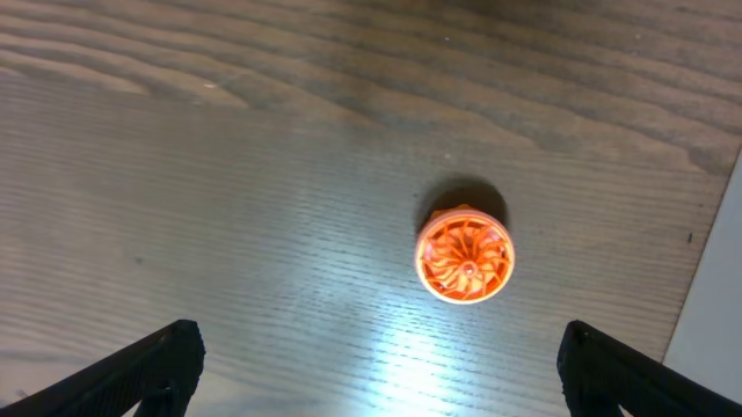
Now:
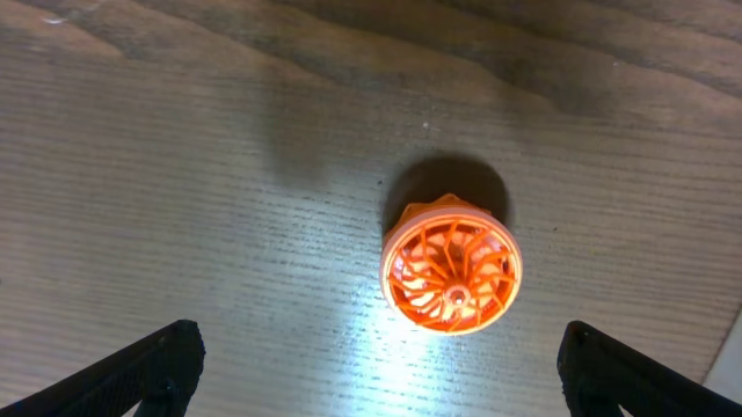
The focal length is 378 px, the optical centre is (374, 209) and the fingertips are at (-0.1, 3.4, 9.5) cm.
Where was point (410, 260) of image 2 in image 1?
[436, 246]
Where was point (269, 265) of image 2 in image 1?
[333, 254]
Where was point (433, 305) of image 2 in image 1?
[451, 278]
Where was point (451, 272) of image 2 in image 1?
[465, 254]
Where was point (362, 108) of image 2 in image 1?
[405, 144]
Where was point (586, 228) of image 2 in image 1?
[563, 232]
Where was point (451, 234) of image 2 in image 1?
[465, 228]
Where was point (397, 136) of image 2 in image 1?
[428, 163]
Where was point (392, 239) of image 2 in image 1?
[424, 231]
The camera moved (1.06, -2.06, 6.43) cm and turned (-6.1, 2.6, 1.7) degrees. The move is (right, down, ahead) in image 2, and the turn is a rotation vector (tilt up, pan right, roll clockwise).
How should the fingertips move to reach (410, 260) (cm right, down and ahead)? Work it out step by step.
In image 1: (436, 246)
Lens distortion: small
Corrected for the turn = (436, 246) rotated by (6.1, -2.6, -1.7) degrees = (419, 204)
Parallax in y = 204 - 260 = -56 px
Pixels from centre = 204 - 209 = -5 px
Depth = (focal length * move down - pixels from centre * move ahead) / parallax = (378 * (-2.06) - (-5) * 6.43) / (-56) = (-778.68 - (-32.15)) / (-56) = -746.53 / (-56) = 13.3 cm
Right of the camera = (x - centre x) * depth / focal length = (410 - 374) * 13.3 / 378 = 1.3 cm
Down from the camera = (y - centre y) * depth / focal length = (260 - 209) * 13.3 / 378 = 1.8 cm
From the fingertips = (right, down, depth) - fingertips = (1.3, 1.8, 13.3) - (-0.1, 3.4, 9.5) = (1.4, -1.6, 3.8) cm
Between the fingers? no
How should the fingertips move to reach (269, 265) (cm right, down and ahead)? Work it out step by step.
In image 1: (333, 254)
Lens distortion: small
Corrected for the turn = (333, 254) rotated by (6.1, -2.6, -1.7) degrees = (317, 215)
Parallax in y = 215 - 265 = -50 px
Pixels from centre = 215 - 209 = 6 px
Depth = (focal length * move down - pixels from centre * move ahead) / parallax = (378 * (-2.06) - 6 * 6.43) / (-50) = (-778.68 - 38.58) / (-50) = -817.26 / (-50) = 16.3 cm
Right of the camera = (x - centre x) * depth / focal length = (269 - 374) * 16.3 / 378 = -4.5 cm
Down from the camera = (y - centre y) * depth / focal length = (265 - 209) * 16.3 / 378 = 2.4 cm
From the fingertips = (right, down, depth) - fingertips = (-4.5, 2.4, 16.3) - (-0.1, 3.4, 9.5) = (-4.4, -1.0, 6.8) cm
Between the fingers? no
